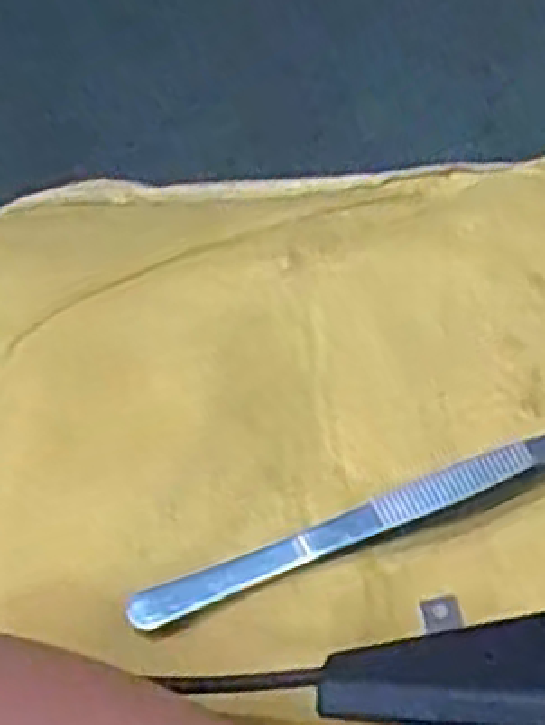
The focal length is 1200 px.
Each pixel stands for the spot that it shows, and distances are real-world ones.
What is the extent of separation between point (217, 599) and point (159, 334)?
100 mm

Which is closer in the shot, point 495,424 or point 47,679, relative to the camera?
point 47,679

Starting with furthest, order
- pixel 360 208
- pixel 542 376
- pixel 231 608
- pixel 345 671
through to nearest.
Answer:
pixel 360 208 → pixel 542 376 → pixel 231 608 → pixel 345 671

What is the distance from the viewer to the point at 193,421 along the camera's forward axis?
15.20 inches

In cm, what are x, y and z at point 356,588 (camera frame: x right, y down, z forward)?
(2.5, 6.8, 35.4)

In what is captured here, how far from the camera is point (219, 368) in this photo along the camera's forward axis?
1.305ft

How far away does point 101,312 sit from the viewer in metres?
0.42

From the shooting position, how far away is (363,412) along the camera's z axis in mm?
391

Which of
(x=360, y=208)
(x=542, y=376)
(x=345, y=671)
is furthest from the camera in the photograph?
(x=360, y=208)

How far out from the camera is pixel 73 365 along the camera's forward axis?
1.342ft

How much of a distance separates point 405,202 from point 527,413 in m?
0.11

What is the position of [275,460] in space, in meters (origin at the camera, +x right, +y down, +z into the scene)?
(0.001, 0.031, 0.379)

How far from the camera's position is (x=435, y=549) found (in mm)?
359

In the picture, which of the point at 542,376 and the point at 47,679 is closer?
the point at 47,679

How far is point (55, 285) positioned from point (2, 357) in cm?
3.6

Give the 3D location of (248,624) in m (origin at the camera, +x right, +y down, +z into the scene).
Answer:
(-0.007, 0.078, 0.352)

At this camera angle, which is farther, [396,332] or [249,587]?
[396,332]

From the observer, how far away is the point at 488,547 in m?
0.36

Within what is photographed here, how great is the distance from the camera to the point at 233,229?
1.483 feet

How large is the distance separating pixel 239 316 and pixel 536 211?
4.30 inches

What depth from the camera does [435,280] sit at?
410 millimetres

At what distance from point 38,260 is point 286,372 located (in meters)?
0.12

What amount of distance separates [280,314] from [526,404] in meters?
0.09
